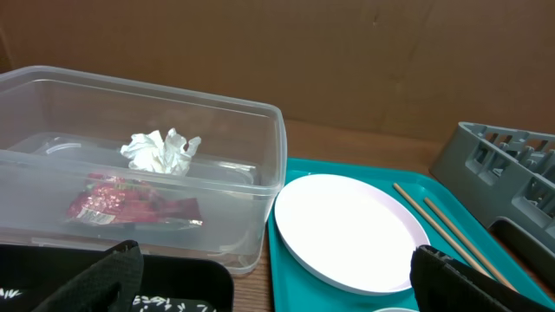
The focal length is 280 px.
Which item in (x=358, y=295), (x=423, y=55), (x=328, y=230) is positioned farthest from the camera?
(x=423, y=55)

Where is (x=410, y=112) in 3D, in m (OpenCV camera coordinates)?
(0.297, -0.101, 0.631)

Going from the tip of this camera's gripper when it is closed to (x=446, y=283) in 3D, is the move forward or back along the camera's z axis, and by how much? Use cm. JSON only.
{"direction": "back", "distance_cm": 1.9}

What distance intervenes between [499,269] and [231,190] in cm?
34.7

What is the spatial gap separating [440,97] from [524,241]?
34.9 centimetres

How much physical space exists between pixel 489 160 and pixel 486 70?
0.27 metres

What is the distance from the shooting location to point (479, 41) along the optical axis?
0.56m

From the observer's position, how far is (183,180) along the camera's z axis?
22.2 centimetres

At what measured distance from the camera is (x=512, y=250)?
38.8 cm

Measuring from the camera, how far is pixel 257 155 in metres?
0.41

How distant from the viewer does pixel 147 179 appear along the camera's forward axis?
21.7cm

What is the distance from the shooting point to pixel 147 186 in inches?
8.89

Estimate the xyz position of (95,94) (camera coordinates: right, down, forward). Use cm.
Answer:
(-23.6, -8.0, 36.0)

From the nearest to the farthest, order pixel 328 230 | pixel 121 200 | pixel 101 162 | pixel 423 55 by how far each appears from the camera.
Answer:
pixel 121 200 < pixel 328 230 < pixel 101 162 < pixel 423 55

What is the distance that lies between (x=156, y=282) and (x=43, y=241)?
118mm

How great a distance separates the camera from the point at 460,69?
58.7 centimetres

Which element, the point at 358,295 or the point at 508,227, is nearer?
the point at 358,295

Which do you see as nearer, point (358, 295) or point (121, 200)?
point (121, 200)

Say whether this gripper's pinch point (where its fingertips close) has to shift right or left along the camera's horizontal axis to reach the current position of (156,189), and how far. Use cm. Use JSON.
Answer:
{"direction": "left", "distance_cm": 9.9}

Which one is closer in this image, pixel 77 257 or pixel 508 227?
pixel 77 257

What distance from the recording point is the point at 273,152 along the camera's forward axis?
313mm

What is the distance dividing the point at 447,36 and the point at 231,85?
440mm

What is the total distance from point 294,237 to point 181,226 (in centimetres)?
12.1

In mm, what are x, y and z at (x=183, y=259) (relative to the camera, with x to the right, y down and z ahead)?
(-76, 81, 223)

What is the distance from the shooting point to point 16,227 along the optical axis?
0.854ft

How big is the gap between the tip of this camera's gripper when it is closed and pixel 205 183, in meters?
0.14

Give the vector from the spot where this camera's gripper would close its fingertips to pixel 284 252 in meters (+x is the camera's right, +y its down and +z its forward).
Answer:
(0.008, 0.069, 0.207)
